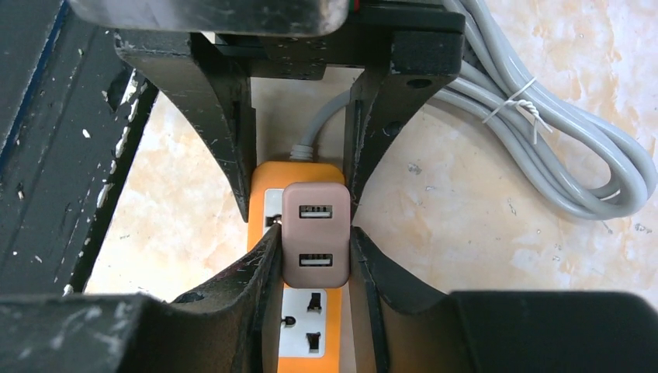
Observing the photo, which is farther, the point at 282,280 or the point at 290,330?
the point at 290,330

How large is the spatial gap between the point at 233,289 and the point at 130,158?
0.530 ft

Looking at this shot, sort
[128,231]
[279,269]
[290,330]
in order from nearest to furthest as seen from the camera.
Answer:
[279,269] < [290,330] < [128,231]

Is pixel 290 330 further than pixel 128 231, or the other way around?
pixel 128 231

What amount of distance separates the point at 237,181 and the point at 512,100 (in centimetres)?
14.7

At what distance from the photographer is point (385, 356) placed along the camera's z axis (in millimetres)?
62

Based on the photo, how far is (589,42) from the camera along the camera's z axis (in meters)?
0.213

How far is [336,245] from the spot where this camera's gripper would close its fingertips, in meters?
0.026

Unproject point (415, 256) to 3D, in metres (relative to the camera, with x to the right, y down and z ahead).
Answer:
(0.052, 0.040, 0.201)

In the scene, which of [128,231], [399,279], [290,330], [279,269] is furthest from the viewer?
[128,231]

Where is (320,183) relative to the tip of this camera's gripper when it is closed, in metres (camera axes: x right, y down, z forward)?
(0.000, -0.022, -0.023)

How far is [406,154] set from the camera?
206mm

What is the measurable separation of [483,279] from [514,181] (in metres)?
0.063

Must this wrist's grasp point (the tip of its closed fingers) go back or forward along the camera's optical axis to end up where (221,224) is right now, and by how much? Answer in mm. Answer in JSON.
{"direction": "forward", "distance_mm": 51}

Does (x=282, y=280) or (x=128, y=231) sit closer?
(x=282, y=280)

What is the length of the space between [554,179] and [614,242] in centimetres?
6.1

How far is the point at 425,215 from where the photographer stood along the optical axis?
0.203 metres

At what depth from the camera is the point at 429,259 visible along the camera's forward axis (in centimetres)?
20.1

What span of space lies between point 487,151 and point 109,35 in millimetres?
245

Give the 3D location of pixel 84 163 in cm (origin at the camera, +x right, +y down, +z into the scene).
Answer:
(-14.8, -1.5, 20.0)

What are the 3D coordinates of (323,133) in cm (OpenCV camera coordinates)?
(-0.4, -3.4, 20.6)

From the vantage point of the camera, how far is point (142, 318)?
1.36 inches

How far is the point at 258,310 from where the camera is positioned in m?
0.076

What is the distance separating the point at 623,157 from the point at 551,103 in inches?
1.62

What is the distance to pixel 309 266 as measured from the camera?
124 mm

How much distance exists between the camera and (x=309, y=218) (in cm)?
12.4

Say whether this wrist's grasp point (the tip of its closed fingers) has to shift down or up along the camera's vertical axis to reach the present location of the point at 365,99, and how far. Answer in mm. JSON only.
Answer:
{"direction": "up", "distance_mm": 56}
